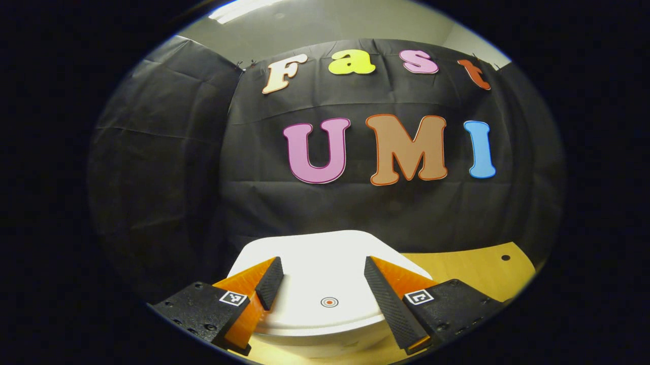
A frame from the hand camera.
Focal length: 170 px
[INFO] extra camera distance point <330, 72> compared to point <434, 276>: 23.4 centimeters.
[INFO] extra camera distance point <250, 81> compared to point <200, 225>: 11.8 centimeters.
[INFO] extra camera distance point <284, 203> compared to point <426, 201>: 16.1 centimeters.
